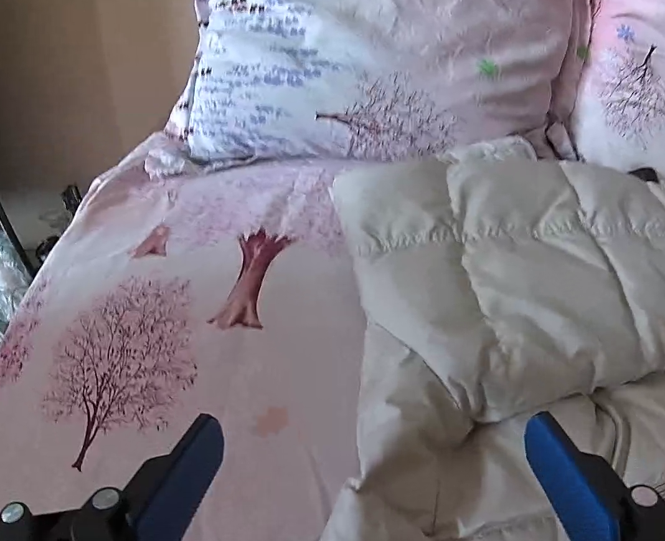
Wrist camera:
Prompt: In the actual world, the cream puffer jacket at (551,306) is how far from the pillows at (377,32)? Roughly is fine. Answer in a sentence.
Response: The straight-line distance between the cream puffer jacket at (551,306) and the pillows at (377,32) is 29cm.

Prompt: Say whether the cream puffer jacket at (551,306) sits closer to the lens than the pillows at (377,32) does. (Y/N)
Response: Y

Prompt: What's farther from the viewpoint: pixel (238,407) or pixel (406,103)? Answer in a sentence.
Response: Of the pair pixel (238,407) and pixel (406,103), the one farther out is pixel (406,103).

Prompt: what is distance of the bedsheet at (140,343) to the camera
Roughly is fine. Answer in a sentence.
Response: In camera coordinates, the bedsheet at (140,343) has a depth of 23cm.

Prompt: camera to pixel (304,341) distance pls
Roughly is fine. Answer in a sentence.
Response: From the viewpoint of this photo, pixel (304,341) is 23cm away.

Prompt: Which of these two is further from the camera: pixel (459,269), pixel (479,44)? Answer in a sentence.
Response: Given pixel (459,269) and pixel (479,44), the farther one from the lens is pixel (479,44).

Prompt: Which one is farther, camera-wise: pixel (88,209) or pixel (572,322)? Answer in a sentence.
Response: Ranking pixel (88,209) and pixel (572,322) by depth, the farther comes out as pixel (88,209).

